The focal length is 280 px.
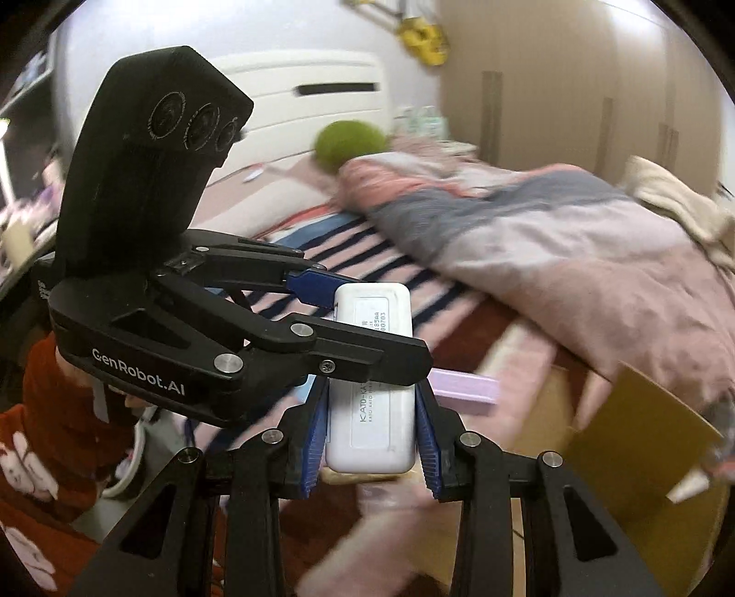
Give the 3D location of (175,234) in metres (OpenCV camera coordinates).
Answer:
(-0.077, -0.032, 0.093)

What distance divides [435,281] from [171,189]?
474 mm

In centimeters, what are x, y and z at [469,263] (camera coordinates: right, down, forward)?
(16.9, -8.1, 43.6)

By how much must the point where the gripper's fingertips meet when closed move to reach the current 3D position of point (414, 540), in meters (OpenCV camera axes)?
(0.045, 0.180, 0.072)

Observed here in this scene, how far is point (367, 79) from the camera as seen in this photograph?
42.68 inches

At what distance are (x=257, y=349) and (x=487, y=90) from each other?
2.203 meters

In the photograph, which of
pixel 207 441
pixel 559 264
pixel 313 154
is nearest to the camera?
pixel 207 441

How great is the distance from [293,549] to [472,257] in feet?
1.534

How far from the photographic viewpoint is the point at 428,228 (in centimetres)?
50.2

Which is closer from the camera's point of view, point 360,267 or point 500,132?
point 360,267

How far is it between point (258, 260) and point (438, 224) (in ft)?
1.426

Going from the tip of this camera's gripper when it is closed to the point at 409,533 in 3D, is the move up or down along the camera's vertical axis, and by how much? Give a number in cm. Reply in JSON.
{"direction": "down", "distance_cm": 17.5}

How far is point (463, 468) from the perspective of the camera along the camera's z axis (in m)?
0.064

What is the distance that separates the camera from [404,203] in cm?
55.3

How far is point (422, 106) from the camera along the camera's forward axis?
1.579 meters

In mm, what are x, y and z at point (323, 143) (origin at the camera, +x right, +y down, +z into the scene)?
(-130, -513, 738)

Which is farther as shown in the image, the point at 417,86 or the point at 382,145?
the point at 417,86

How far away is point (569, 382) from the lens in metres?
0.303

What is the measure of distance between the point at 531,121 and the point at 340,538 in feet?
7.073

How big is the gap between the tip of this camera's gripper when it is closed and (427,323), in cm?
29.8

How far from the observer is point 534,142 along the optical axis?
1387 millimetres

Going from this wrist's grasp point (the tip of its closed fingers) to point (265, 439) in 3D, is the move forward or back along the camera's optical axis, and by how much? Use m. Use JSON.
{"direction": "back", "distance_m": 0.056}

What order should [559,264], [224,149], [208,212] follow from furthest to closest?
[208,212]
[559,264]
[224,149]

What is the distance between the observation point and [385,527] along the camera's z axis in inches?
8.51

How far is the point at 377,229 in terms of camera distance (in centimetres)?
66.2

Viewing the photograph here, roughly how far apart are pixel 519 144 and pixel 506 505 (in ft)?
6.983

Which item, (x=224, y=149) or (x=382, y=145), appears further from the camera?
(x=382, y=145)
